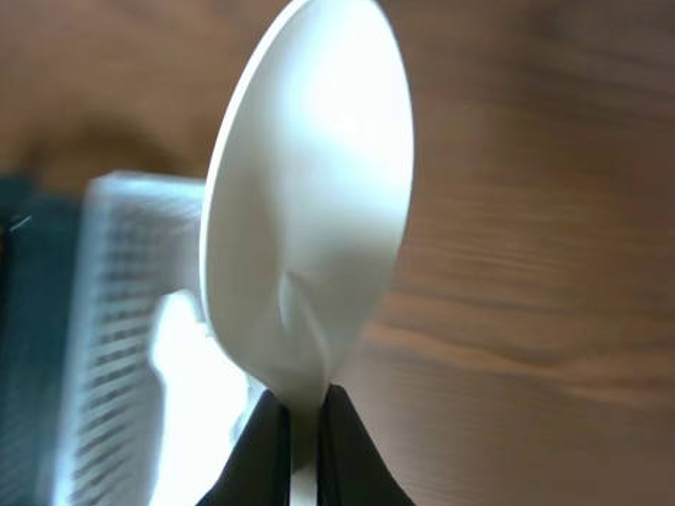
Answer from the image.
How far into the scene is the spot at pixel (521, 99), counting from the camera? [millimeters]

349 millimeters

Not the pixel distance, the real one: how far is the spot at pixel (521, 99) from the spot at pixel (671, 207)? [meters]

0.126 meters

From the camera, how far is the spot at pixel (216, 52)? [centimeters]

35.9 centimeters

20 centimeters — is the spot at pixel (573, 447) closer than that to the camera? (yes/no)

No

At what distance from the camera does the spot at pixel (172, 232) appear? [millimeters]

349 millimeters

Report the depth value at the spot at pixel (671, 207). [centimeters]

34.2 centimeters

